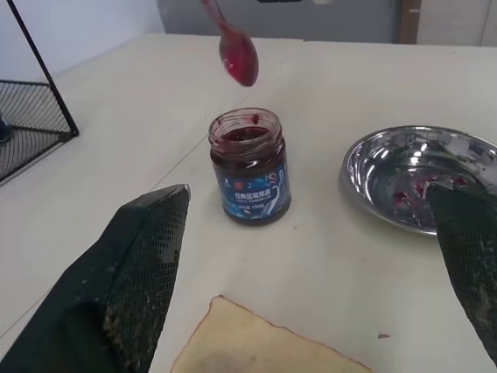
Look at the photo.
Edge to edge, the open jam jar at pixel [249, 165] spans 5.2 cm.
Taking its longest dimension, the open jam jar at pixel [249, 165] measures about 8.8 cm.
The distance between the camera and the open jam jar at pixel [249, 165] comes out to 23.2 cm.
